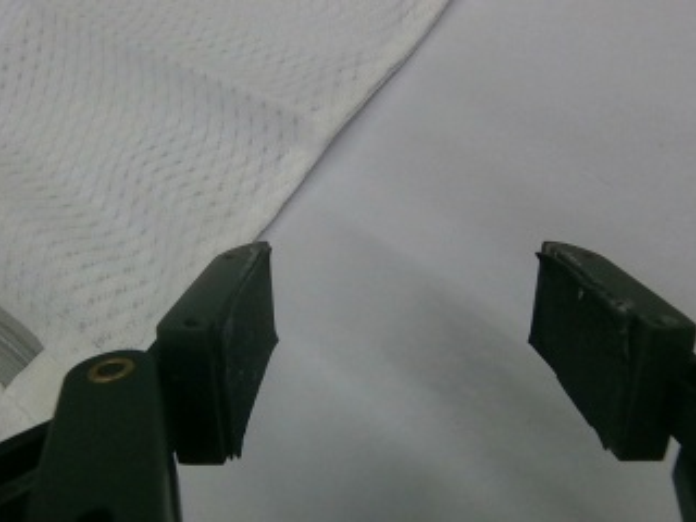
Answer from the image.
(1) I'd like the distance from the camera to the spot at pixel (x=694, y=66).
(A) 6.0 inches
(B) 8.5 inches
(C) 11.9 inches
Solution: A
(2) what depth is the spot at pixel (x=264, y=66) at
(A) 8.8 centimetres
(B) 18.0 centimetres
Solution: B
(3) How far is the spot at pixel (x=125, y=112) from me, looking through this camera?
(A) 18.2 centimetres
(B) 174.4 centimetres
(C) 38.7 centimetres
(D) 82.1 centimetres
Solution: A
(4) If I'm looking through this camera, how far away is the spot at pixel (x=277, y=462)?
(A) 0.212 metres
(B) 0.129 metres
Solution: B
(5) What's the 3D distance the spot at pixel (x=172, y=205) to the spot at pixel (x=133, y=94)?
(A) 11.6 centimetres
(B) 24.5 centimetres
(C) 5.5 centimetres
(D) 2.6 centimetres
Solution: C
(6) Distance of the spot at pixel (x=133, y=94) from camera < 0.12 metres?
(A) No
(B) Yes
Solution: A
